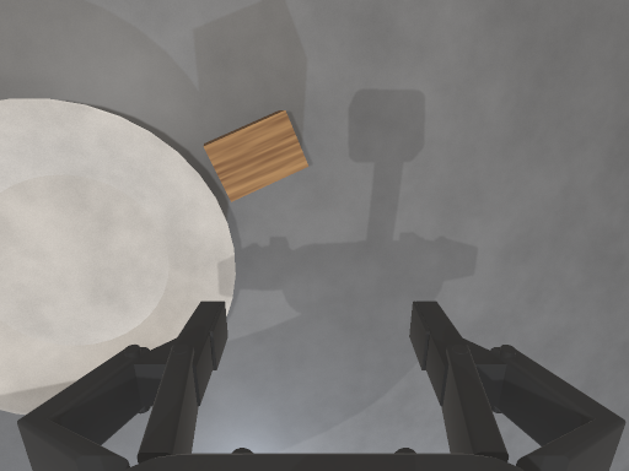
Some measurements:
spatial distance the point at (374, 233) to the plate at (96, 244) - 8.1 inches
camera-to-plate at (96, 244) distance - 11.3 inches
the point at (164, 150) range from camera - 10.3 inches
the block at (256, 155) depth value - 10.7 inches
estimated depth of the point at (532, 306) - 15.7 inches
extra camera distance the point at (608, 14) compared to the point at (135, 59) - 2.6 inches
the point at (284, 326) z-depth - 13.5 inches
